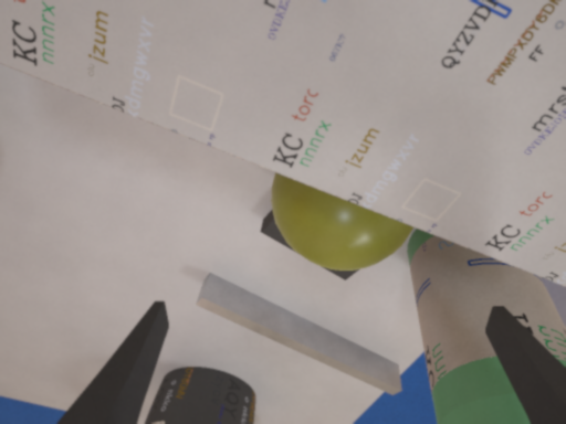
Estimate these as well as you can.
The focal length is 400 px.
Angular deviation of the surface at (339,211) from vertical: 63°
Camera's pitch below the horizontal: 50°
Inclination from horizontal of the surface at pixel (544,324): 90°
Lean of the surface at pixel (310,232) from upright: 66°
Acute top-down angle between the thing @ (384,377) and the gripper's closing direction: 33°
